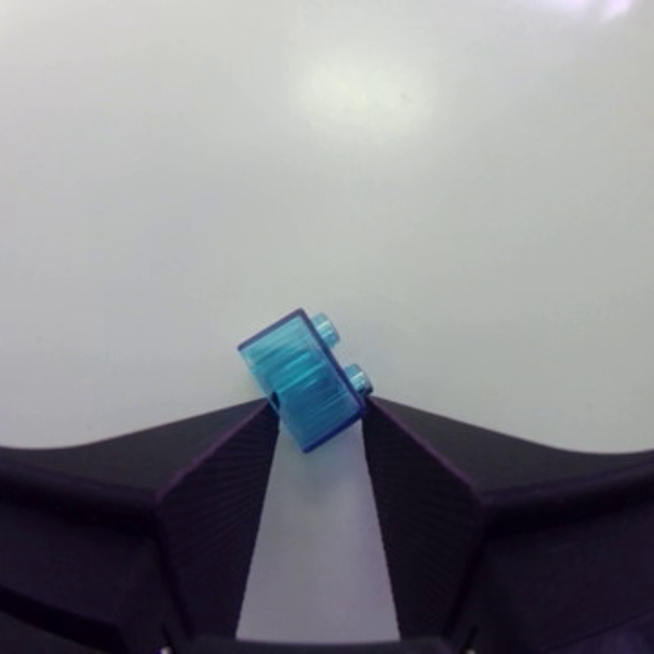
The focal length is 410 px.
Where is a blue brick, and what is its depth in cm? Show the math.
Position in the image: (297, 378)
Edge pixels: (275, 324), (338, 430)
Span in pixels = √((338 - 275)² + (430 - 324)²) = 123 px
Real span ≈ 3.2 cm
Distance from the camera = focal length × real span / span in pixels = 410 × 3.2 / 123 = 10.7 cm
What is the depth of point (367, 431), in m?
0.10
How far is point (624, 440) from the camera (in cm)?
11.5
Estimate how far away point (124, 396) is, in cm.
13.4
